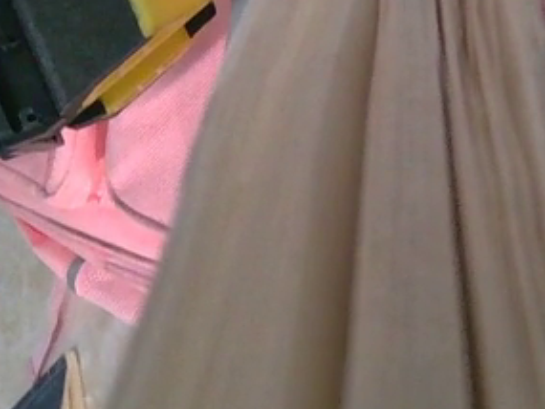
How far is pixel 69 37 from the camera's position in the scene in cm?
25.0

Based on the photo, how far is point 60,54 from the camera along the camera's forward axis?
251 mm

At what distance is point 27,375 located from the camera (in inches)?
28.71

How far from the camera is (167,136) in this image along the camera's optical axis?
360 millimetres

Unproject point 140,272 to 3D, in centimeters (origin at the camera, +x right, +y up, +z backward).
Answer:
(-6.6, -3.4, -40.5)

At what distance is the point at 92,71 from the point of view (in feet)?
0.829

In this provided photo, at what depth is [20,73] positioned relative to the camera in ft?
0.842

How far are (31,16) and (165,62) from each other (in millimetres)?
68

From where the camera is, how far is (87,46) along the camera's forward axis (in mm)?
251

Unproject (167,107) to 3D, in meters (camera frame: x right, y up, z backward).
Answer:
(-0.048, 0.045, -0.359)

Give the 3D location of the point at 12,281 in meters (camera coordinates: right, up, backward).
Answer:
(-0.250, -0.074, -0.789)

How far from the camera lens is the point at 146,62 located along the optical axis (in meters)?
0.304

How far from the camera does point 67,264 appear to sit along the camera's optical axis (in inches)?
19.78

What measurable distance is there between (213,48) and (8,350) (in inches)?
21.21
